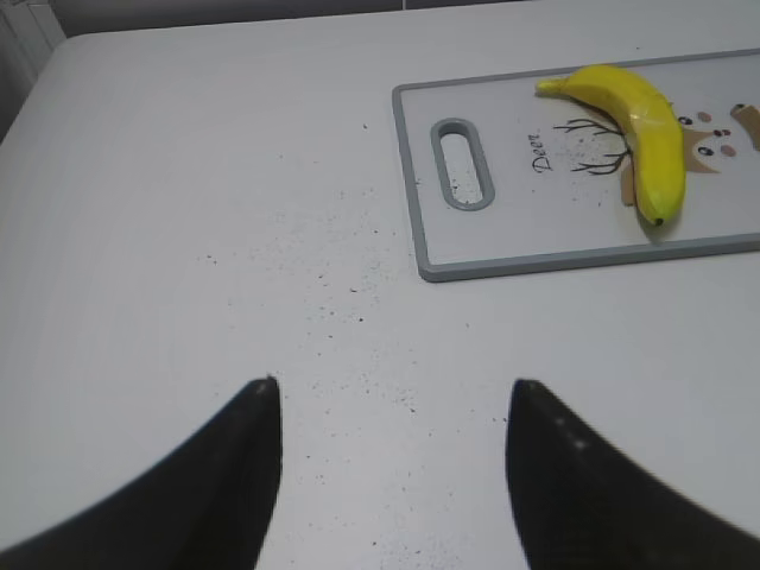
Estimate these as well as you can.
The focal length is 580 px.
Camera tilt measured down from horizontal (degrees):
54 degrees
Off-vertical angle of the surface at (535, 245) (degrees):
89 degrees
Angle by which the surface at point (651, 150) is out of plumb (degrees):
75 degrees
